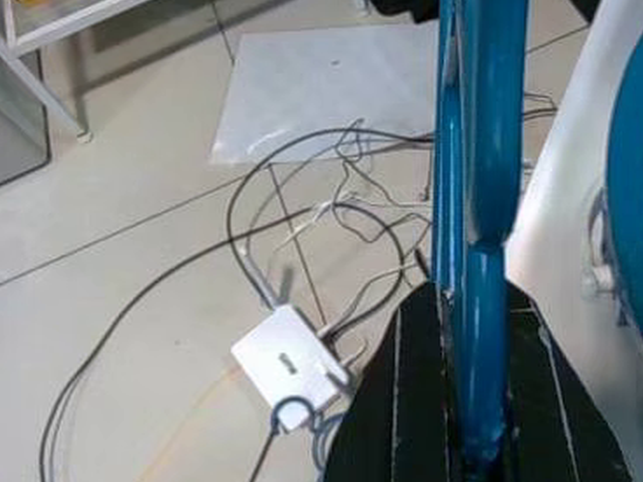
For the log: distance between the surface at x=292, y=447 and the surface at x=158, y=189?
They're about 17.7 in apart.
how far is the surface at x=184, y=395 from the surface at x=121, y=65 in real life
The distance is about 23.6 in.
So how far away from us is the surface at x=371, y=145 in this picture?
40.4 in or so.
what is distance of the surface at x=121, y=65 to the camera
Maybe 49.2 in.
